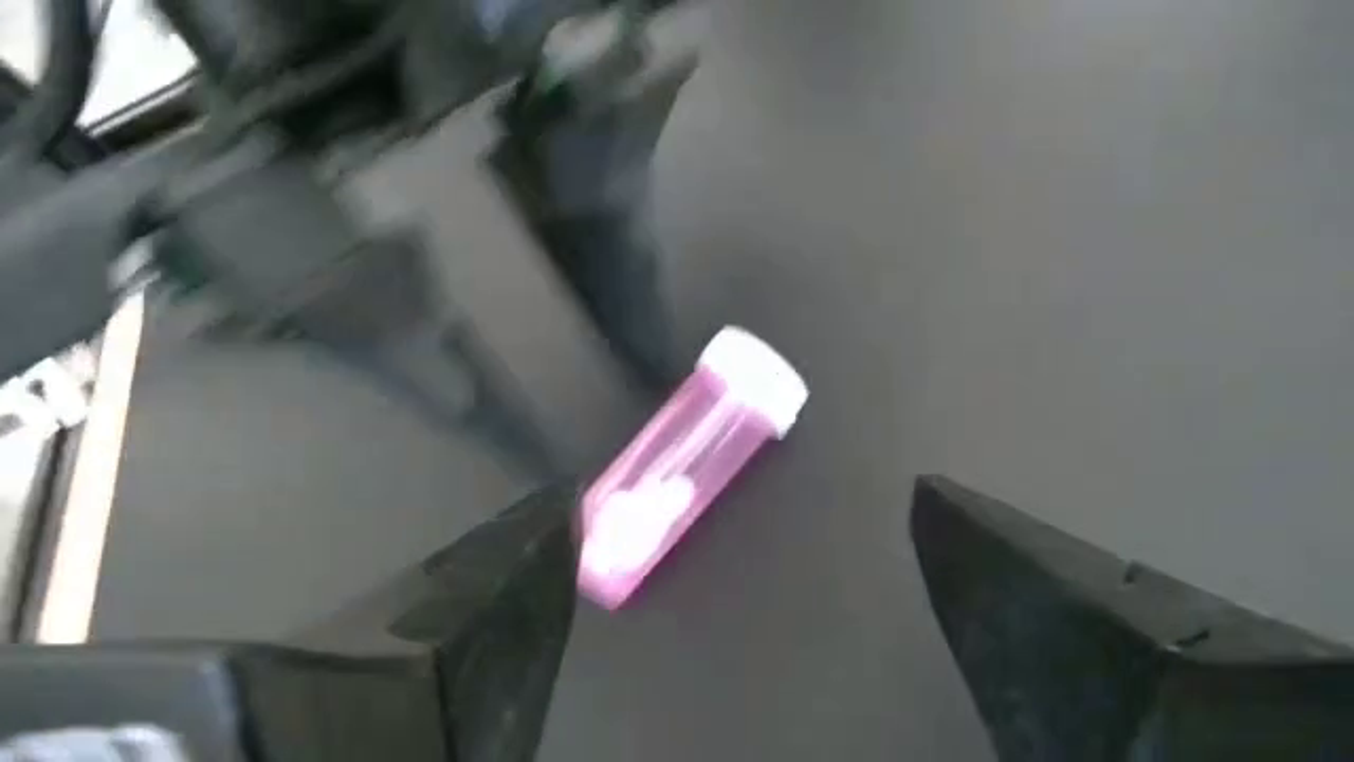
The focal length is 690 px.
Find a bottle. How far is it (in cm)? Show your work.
Position in the image: (688, 454)
Endpoints: (635, 436), (713, 501)
Size in pixels = √((713 - 635)² + (501 - 436)²) = 102 px
Physical size ≈ 2.4 cm
Depth = focal length · physical size / size in pixels = 690 · 2.4 / 102 = 16.2 cm
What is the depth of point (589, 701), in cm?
15.0
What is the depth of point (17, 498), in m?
0.240
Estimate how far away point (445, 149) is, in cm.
27.0
